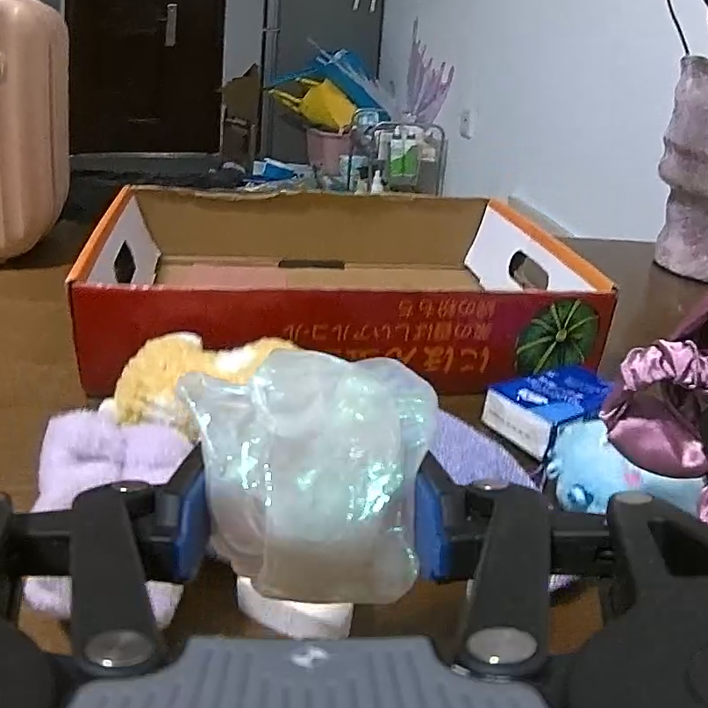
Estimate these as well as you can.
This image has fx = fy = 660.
Q1. the iridescent plastic bag, width
A: 1.1cm
B: 7.9cm
C: 2.1cm
D: 4.0cm
A1. D

Q2. nearer the camera? the lilac fluffy towel seen at x=86, y=449 or the red cardboard box
A: the lilac fluffy towel
B: the red cardboard box
A2. A

